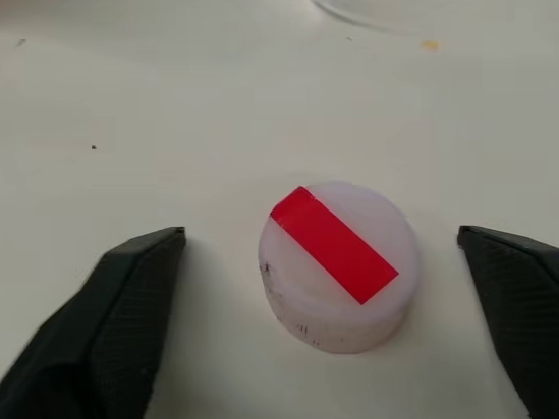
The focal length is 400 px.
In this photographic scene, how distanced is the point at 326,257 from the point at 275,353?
2.6cm

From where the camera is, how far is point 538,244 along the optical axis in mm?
79

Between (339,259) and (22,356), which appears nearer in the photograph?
(22,356)

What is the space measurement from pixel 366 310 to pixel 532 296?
1.18 inches

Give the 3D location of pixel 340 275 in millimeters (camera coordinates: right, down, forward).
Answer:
(13, 13, 82)

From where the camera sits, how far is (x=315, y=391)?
0.289 feet

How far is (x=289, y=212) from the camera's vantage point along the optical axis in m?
0.091

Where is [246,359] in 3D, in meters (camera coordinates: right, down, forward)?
(-0.007, 0.034, 0.091)

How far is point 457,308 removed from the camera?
9.4cm

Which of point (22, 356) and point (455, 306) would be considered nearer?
point (22, 356)

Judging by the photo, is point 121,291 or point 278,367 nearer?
point 121,291

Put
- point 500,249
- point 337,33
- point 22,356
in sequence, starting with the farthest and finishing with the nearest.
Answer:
point 337,33
point 500,249
point 22,356

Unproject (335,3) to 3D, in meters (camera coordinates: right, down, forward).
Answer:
(0.024, -0.089, 0.170)

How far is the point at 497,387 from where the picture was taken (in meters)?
0.084

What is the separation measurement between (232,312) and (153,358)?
0.023 metres

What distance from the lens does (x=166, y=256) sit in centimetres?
8.2

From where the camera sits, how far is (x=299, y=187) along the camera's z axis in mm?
94

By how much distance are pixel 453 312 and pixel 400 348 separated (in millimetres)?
15

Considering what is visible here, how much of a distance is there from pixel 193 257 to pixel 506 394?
0.076 metres

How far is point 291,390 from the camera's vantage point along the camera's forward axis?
8.8 cm

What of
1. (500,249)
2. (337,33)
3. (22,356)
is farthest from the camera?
(337,33)

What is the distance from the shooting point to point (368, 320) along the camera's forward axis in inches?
3.12

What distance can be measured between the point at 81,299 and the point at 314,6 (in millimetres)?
155
